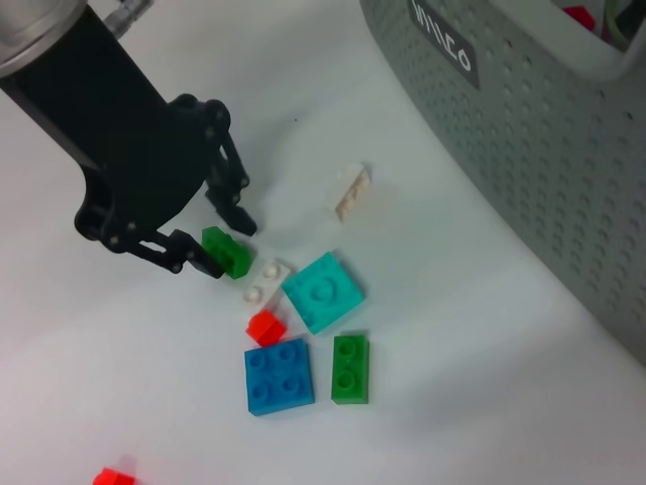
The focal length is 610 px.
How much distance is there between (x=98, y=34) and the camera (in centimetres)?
22.9

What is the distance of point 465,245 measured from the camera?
31.2 cm

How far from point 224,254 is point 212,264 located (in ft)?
0.04

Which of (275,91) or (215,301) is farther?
(275,91)

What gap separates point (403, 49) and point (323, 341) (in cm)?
15.3

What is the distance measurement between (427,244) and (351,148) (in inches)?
3.22

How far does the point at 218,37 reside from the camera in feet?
1.47

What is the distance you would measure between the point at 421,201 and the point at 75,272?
21.7 centimetres

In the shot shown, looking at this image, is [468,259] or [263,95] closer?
[468,259]

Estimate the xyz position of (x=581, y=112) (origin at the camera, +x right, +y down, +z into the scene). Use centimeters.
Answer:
(7.3, -3.9, 18.0)

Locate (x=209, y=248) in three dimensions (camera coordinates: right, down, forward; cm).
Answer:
(-6.8, 0.1, 34.6)

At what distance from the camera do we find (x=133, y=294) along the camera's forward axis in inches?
14.18

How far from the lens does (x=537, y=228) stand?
0.857 feet

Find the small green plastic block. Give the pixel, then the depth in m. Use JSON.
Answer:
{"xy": [227, 252], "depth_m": 0.336}

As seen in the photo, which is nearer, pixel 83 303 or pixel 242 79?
pixel 83 303

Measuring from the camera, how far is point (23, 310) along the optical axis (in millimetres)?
379

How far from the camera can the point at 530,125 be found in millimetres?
213

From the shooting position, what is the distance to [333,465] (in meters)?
0.28
